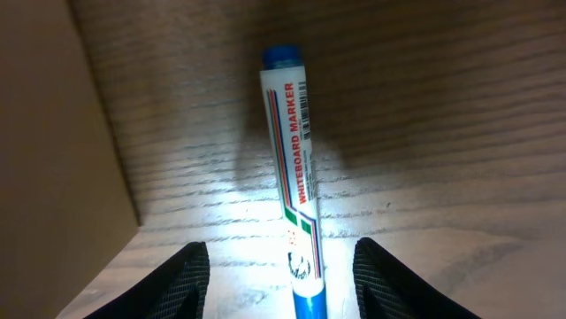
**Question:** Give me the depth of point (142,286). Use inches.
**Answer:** Point (142,286) sits about 2.5 inches away.

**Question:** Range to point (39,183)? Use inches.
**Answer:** Its depth is about 3.4 inches.

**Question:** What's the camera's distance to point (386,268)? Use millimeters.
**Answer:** The depth is 72 millimeters.

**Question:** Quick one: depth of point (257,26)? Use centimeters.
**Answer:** Looks like 10.7 centimeters.

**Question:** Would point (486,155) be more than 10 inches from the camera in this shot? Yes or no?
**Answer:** no

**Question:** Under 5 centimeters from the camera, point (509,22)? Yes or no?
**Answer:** no

